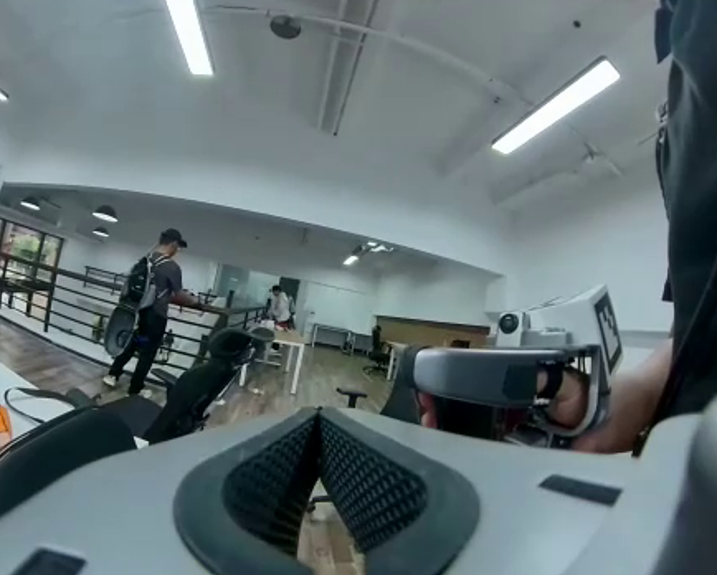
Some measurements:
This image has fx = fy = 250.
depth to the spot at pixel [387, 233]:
2.87 metres
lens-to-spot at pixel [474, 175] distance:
3.13 metres
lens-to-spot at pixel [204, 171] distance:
2.34 metres
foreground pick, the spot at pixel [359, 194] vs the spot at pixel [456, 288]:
The spot at pixel [359, 194]
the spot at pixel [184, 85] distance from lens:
1.98 metres
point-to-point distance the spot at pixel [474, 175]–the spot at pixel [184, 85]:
3.82 metres
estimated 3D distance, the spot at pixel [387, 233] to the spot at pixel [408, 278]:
3.01 metres
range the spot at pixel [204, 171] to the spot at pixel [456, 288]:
4.42 metres
